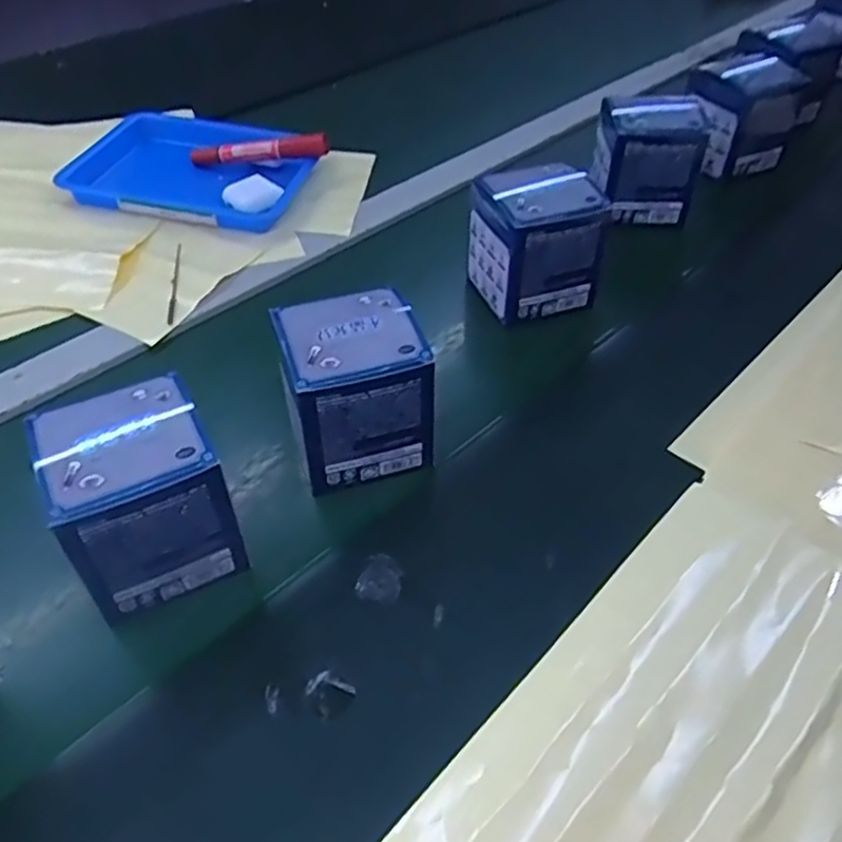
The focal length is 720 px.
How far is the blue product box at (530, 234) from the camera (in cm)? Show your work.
Endpoints: (538, 165), (538, 318)
Actual span ≈ 12.0 cm
Span in the image = 318 - 165 = 153 px
Distance from the camera = focal length · actual span / span in the image = 720 · 12.0 / 153 = 56.5 cm
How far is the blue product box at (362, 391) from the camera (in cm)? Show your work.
Endpoints: (344, 295), (379, 480)
Actual span ≈ 11.8 cm
Span in the image = √((379 - 344)² + (480 - 295)²) = 188 px
Distance from the camera = focal length · actual span / span in the image = 720 · 11.8 / 188 = 45.2 cm
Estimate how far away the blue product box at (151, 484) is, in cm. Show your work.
Endpoints: (104, 393), (167, 602)
Actual span ≈ 11.8 cm
Span in the image = √((167 - 104)² + (602 - 393)²) = 218 px
Distance from the camera = focal length · actual span / span in the image = 720 · 11.8 / 218 = 39.0 cm
